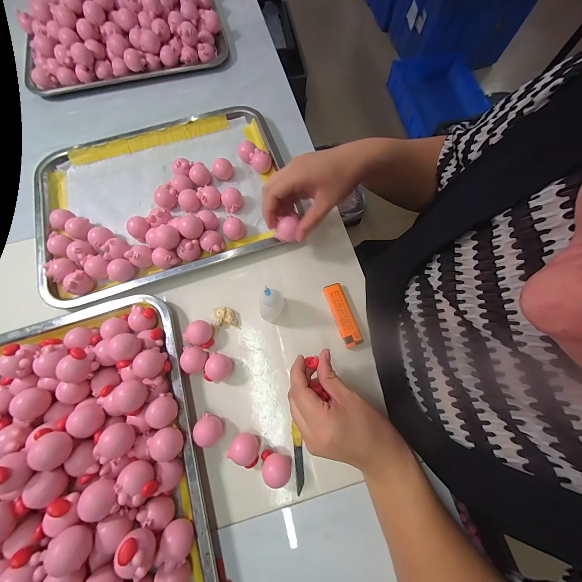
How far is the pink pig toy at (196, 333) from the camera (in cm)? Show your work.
Edges: (183, 334), (213, 334)
Physical size ≈ 3.6 cm
Apparent size = 213 - 183 = 30 px
Focal length ≈ 260 px
Distance from the camera = focal length × physical size / apparent size = 260 × 3.6 / 30 = 31.2 cm
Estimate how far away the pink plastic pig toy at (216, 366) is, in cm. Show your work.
Edges: (204, 367), (233, 367)
Physical size ≈ 3.4 cm
Apparent size = 233 - 204 = 29 px
Distance from the camera = focal length × physical size / apparent size = 260 × 3.4 / 29 = 30.5 cm
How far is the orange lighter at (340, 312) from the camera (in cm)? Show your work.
Edges: (331, 284), (355, 346)
Physical size ≈ 8.3 cm
Apparent size = √((355 - 331)² + (346 - 284)²) = 66 px
Distance from the camera = focal length × physical size / apparent size = 260 × 8.3 / 66 = 32.7 cm
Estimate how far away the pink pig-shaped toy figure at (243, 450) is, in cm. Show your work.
Edges: (244, 432), (244, 467)
Physical size ≈ 3.7 cm
Apparent size = 467 - 432 = 35 px
Distance from the camera = focal length × physical size / apparent size = 260 × 3.7 / 35 = 27.5 cm
